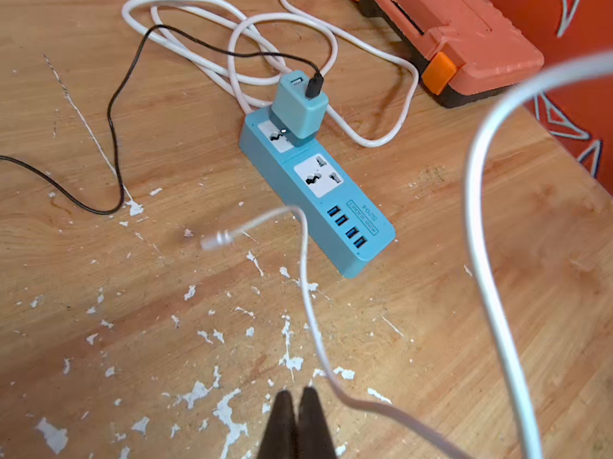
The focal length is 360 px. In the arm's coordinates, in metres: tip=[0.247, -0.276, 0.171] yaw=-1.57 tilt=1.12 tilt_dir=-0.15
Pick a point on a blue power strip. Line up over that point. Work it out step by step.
Blue power strip: pixel (329, 201)
Where the gripper would land: (217, 450)
Error right in the image ≈ 0.068 m
Error up in the image ≈ 0.161 m
Image right, in the arm's axes = (cos(yaw), sin(yaw)) = (cos(-1.57), sin(-1.57)) = (0.001, -1.000)
Image up, in the arm's axes = (-sin(yaw), cos(yaw)) = (1.000, 0.001)
Move = error right × image right + error up × image up = 0.068 × (0.001, -1.000) + 0.161 × (1.000, 0.001) = (0.161, -0.068) m
Goal = tip + move = (0.247, -0.276) + (0.161, -0.068) = (0.408, -0.344) m
Distance to move = √(0.161² + (-0.068)²) = 0.175 m
Lined up already (within 0.02 m)? 0.175 ≥ 0.02, so no
